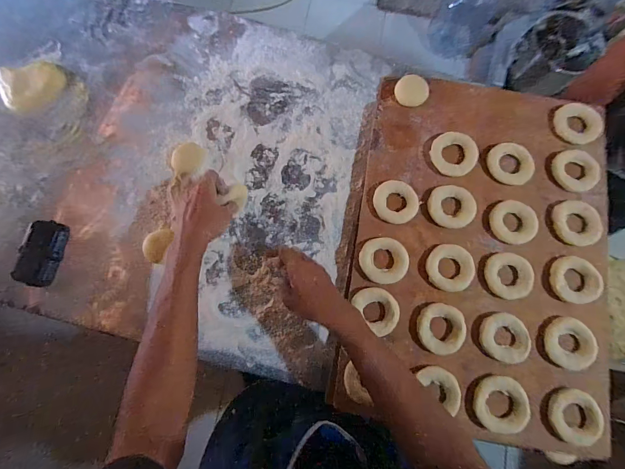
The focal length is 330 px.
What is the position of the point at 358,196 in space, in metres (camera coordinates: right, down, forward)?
(0.081, -0.066, 0.578)

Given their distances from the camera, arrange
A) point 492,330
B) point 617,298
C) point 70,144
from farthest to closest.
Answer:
point 617,298
point 70,144
point 492,330

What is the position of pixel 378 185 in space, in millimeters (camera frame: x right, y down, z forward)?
(114, -84, 564)

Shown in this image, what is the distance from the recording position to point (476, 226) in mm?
560

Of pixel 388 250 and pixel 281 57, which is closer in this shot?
pixel 388 250

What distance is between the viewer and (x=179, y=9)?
0.65 m

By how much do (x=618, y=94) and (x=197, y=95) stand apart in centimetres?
82.3

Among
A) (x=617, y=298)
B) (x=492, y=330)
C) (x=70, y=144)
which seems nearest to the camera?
(x=492, y=330)

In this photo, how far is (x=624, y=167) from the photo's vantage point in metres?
0.74

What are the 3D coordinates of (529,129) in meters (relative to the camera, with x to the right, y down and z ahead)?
(0.400, -0.193, 0.611)

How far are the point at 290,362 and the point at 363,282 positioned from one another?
17.7 cm

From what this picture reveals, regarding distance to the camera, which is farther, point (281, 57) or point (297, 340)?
point (281, 57)

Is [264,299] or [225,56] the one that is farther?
[225,56]

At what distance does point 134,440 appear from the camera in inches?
13.29

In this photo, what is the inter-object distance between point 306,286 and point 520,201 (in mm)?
403

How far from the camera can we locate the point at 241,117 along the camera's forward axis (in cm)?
61.3

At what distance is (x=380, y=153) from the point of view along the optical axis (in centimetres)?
59.0

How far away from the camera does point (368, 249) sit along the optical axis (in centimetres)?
54.4

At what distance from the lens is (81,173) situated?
0.57 meters

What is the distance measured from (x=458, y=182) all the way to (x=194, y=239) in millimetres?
436

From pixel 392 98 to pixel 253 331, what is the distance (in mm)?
484

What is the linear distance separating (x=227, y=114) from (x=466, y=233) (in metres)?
0.48

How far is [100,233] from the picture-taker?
56.3cm
